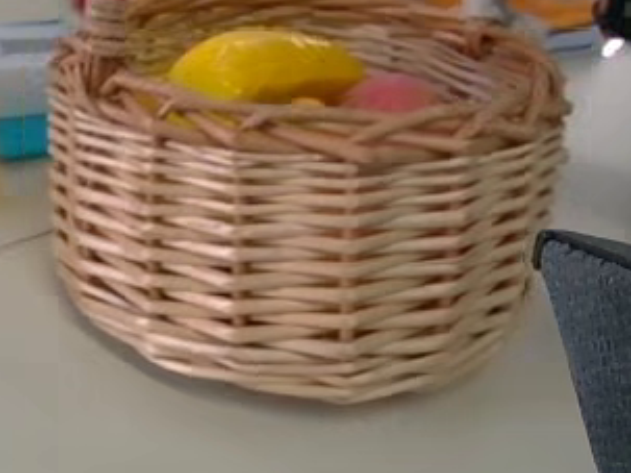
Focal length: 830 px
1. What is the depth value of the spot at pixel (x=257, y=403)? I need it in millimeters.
Approximately 282 millimeters
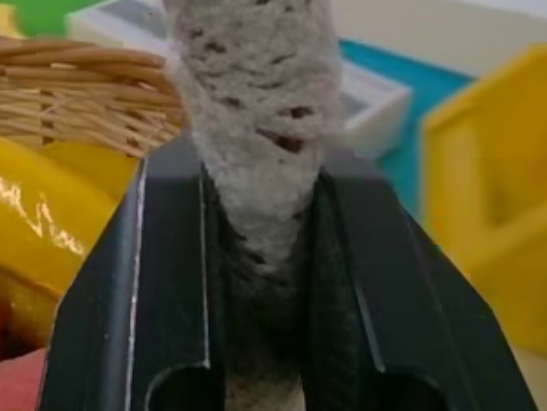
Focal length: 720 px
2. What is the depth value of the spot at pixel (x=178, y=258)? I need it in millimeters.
Approximately 64 millimeters
